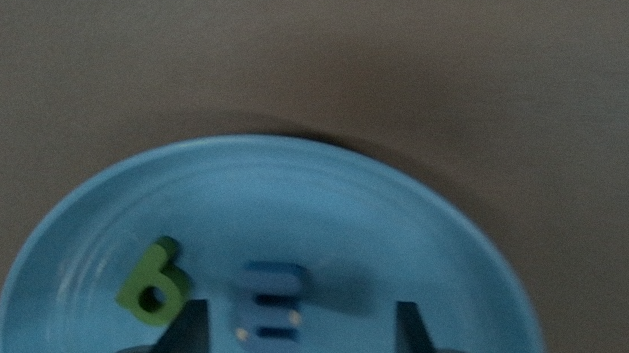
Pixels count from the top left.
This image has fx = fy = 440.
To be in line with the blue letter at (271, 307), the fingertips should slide 11 millimetres left.
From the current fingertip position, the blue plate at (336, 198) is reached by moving 13 millimetres right, 52 millimetres up and 1 millimetre back.
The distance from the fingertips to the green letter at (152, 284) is 59 millimetres.
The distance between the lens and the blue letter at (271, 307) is 167 millimetres.
